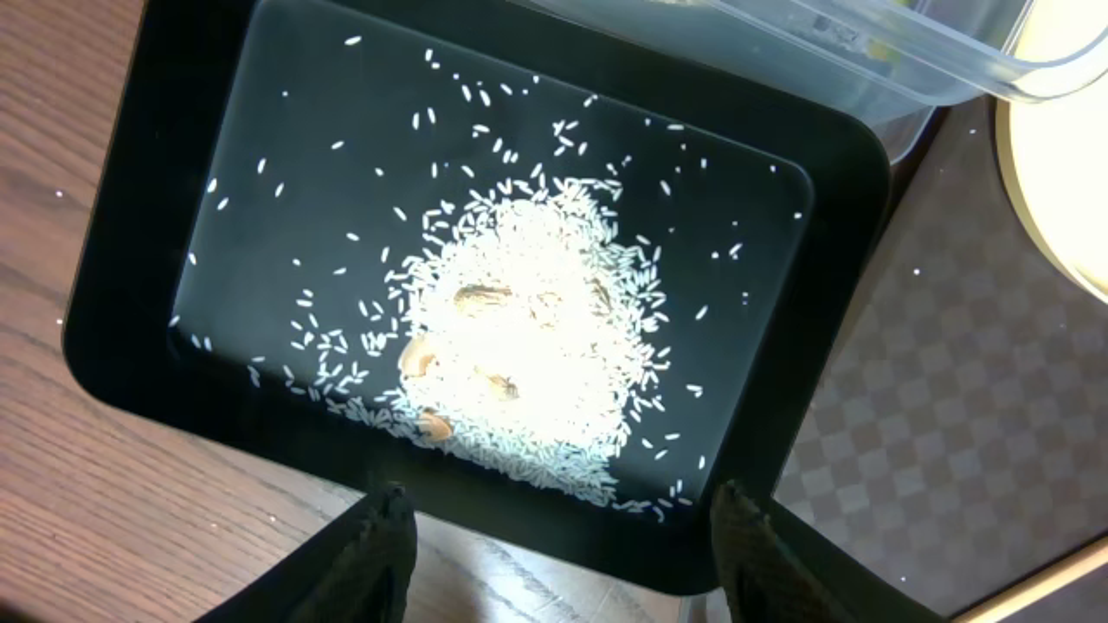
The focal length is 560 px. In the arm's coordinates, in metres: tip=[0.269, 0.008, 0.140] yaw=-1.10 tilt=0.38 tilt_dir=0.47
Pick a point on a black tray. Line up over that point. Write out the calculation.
Black tray: at (759, 130)
Going straight down, the gripper lands at: (556, 367)
Offset right in the image ~ 0.079 m
Offset up in the image ~ 0.096 m
Image right, in the arm's axes = (cos(yaw), sin(yaw)) = (cos(-1.10), sin(-1.10)) = (0.454, -0.891)
Image up, in the arm's axes = (-sin(yaw), cos(yaw)) = (0.891, 0.454)
Move = offset right * image right + offset up * image up = 0.079 * (0.454, -0.891) + 0.096 * (0.891, 0.454) = (0.121, -0.027) m
New position = tip + move = (0.269, 0.008) + (0.121, -0.027) = (0.390, -0.019) m
Distance to move = sqrt(0.121**2 + (-0.027)**2) = 0.124 m
Lined up to begin with (within 0.02 m)? 0.124 >= 0.02, so no
